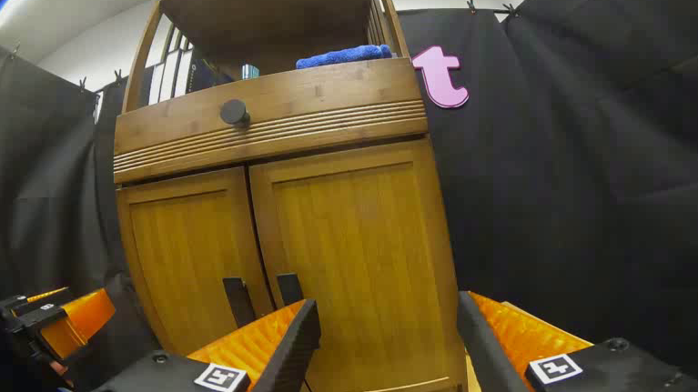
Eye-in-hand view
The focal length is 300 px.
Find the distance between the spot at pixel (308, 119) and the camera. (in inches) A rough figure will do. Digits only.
15
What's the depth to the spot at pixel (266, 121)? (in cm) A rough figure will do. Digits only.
39
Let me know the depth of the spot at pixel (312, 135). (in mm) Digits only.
385
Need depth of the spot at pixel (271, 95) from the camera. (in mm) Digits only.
392
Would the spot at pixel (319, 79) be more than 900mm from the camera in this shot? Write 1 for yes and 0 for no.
0
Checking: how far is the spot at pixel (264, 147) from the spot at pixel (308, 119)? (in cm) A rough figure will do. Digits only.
8
